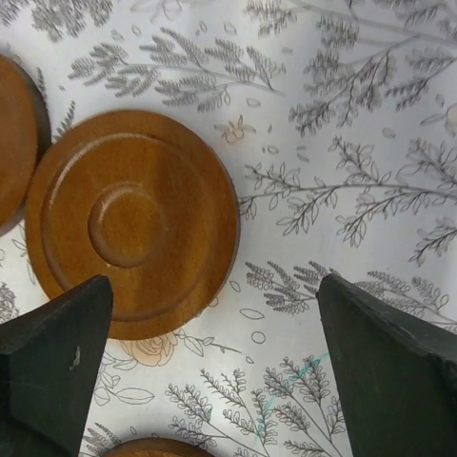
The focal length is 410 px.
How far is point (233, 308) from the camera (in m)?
0.194
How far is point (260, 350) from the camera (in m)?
0.192
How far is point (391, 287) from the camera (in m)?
0.177
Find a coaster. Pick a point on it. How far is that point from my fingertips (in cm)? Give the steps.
Where the fingertips would meet: at (214, 284), depth ≈ 14.9 cm
Coaster: at (133, 207), depth ≈ 19.9 cm
Ahead = object depth - fingertip depth = 19.9 - 14.9 = 5.0 cm
Right of the fingertips ≈ -3.9 cm
Down from the fingertips ≈ -3.1 cm
Total distance = √(ahead² + right² + down²) = √(5.0² + (-3.9)² + (-3.1)²) = 7.1 cm
